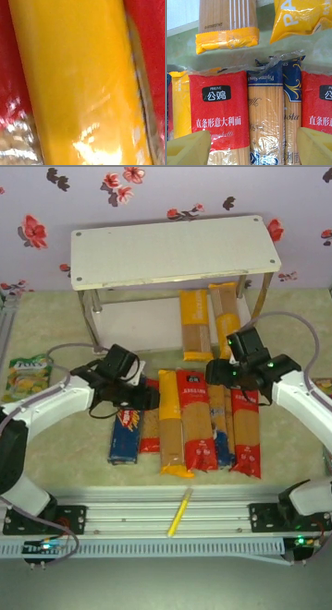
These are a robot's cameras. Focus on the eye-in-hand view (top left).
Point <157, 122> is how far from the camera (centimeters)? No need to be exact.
15 centimeters

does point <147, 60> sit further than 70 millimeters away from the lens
yes

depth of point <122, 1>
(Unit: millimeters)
135 millimeters

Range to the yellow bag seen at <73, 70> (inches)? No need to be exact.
5 inches

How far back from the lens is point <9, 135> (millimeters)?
134 millimeters

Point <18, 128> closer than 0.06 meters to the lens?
no

